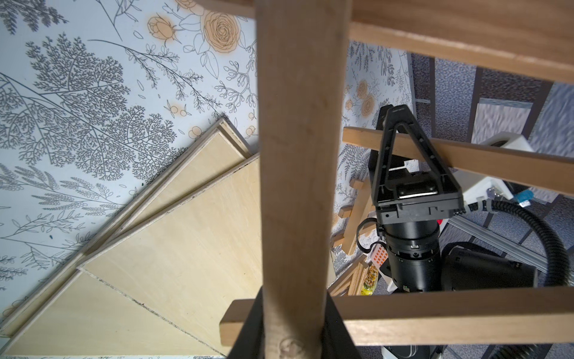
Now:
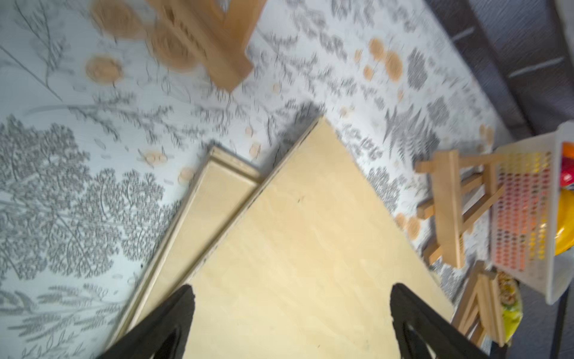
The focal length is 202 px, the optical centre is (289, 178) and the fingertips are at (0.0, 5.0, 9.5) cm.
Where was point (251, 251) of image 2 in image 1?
[225, 201]
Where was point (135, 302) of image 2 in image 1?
[133, 207]
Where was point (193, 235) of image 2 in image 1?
[189, 177]
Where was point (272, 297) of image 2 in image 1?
[228, 235]
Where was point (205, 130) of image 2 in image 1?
[220, 103]
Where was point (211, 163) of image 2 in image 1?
[219, 131]
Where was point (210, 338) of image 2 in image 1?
[178, 247]
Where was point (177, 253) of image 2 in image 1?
[174, 185]
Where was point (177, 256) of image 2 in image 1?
[173, 187]
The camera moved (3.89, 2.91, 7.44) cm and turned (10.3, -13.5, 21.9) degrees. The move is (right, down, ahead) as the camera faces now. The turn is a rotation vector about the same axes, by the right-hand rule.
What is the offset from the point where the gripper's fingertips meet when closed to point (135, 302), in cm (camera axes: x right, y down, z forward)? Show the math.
In image 1: (133, 207)
Lens distortion: small
Without the rotation = (133, 207) rotated by (-10.3, 13.5, -21.9) degrees = (216, 283)
Parallax in x = 216 - 135 = 81 px
Pixels from centre = 216 - 289 = -73 px
Depth = (focal length * move right - pixels from centre * move ahead) / parallax = (202 * 3.89 - (-73) * 7.44) / 81 = (785.78 - (-543.12)) / 81 = 1328.9 / 81 = 16.4 cm
Right of the camera ~ -12.6 cm
Down from the camera ~ 9.4 cm
From the fingertips = (right, down, depth) - fingertips = (-12.6, 9.4, 16.4) - (0.0, 5.0, 9.5) = (-12.6, 4.4, 6.9) cm
Between the fingers? no
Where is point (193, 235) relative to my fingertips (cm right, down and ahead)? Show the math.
In image 1: (189, 177)
Lens distortion: small
Without the rotation = (189, 177) rotated by (-10.3, 13.5, -21.9) degrees = (253, 239)
Parallax in x = 253 - 193 = 60 px
Pixels from centre = 253 - 289 = -36 px
Depth = (focal length * move right - pixels from centre * move ahead) / parallax = (202 * 3.89 - (-36) * 7.44) / 60 = (785.78 - (-267.84)) / 60 = 1053.62 / 60 = 17.6 cm
Right of the camera ~ -8.4 cm
Down from the camera ~ 4.6 cm
From the fingertips = (right, down, depth) - fingertips = (-8.4, 4.6, 17.6) - (0.0, 5.0, 9.5) = (-8.4, -0.4, 8.1) cm
Between the fingers? no
